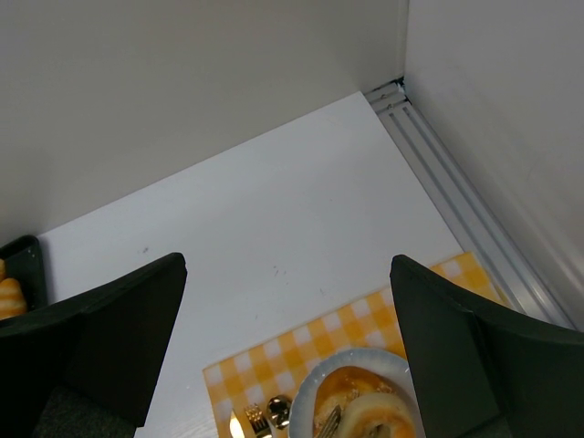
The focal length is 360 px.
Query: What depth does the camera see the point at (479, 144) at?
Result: Its depth is about 0.571 m.
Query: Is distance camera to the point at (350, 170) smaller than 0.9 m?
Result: yes
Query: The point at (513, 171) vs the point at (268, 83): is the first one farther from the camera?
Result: no
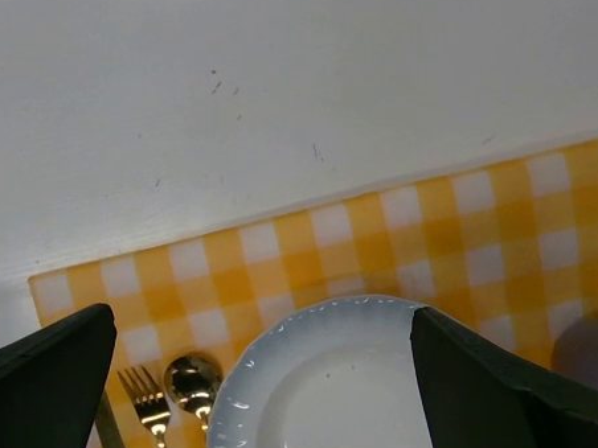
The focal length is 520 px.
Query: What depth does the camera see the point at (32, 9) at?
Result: Its depth is about 0.379 m.
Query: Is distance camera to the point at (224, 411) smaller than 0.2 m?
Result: no
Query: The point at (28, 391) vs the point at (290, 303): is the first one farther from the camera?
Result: no
